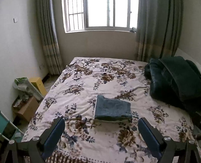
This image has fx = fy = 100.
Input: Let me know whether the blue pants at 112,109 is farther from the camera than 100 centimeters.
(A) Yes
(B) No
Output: B
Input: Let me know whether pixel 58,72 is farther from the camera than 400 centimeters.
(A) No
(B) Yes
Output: A
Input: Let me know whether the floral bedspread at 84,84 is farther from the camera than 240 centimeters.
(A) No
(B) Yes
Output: A
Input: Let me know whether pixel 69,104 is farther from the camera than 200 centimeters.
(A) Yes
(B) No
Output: B
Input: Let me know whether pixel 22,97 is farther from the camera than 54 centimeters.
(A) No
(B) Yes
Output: B
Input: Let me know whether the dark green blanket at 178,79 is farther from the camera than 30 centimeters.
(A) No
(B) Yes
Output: B
